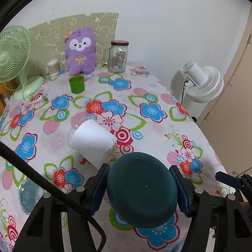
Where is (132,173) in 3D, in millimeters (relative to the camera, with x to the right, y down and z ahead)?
(4, 34, 82)

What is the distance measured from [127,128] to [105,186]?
20.6 centimetres

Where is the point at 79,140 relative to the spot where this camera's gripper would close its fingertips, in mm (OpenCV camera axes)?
(-91, -20, 63)

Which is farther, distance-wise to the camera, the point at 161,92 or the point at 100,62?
the point at 100,62

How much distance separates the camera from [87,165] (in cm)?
22.2

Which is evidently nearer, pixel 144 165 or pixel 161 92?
pixel 144 165

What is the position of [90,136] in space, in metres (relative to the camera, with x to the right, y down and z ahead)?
(-0.058, 0.017, 0.191)

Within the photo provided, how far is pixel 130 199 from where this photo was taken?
0.230ft

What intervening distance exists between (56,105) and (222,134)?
140.7 cm

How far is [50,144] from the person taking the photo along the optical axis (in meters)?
0.241

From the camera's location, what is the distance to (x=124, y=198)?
0.070 meters

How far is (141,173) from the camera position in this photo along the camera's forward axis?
0.082 meters

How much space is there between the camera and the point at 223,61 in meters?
0.683

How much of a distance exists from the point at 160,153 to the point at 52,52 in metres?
0.631

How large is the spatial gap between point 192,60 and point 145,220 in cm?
93.7

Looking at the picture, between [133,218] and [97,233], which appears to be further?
[97,233]

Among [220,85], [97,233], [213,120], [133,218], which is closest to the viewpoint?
[133,218]

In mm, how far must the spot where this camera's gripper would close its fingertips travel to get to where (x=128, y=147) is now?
130

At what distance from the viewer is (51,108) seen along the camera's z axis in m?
0.318

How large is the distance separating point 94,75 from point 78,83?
0.476 feet

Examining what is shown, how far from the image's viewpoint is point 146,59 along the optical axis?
61.7 cm

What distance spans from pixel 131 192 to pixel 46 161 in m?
0.231

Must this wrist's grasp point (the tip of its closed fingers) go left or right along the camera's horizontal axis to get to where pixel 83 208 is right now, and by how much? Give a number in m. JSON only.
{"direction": "left", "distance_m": 0.042}

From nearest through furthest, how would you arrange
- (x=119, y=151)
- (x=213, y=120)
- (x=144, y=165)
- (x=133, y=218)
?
1. (x=133, y=218)
2. (x=144, y=165)
3. (x=119, y=151)
4. (x=213, y=120)

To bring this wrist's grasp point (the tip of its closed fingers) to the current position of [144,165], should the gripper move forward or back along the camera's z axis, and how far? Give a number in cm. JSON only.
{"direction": "back", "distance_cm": 4.0}

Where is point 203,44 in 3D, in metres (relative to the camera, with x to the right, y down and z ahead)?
(0.518, -0.602, 0.560)

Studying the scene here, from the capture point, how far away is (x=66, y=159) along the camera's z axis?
223mm
